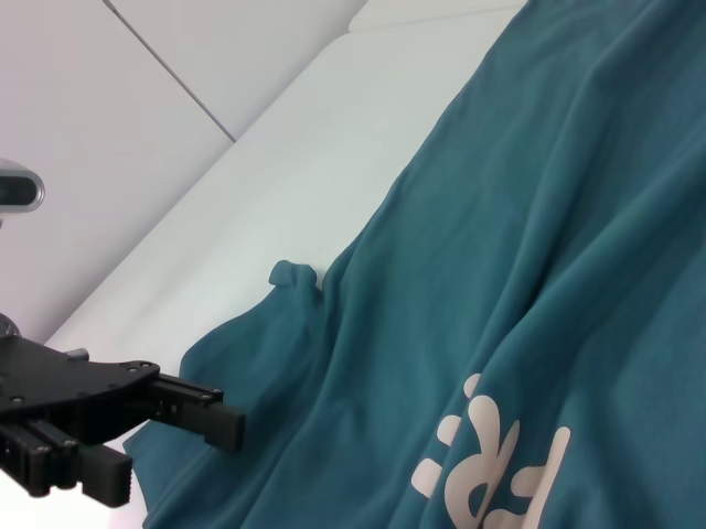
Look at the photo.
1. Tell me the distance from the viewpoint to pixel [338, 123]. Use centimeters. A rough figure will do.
62cm
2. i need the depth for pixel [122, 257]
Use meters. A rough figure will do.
0.75m
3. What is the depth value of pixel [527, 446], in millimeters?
263mm
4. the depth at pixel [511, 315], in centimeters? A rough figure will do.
31cm
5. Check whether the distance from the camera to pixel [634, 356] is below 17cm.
No
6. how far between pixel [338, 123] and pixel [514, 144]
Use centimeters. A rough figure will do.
25cm
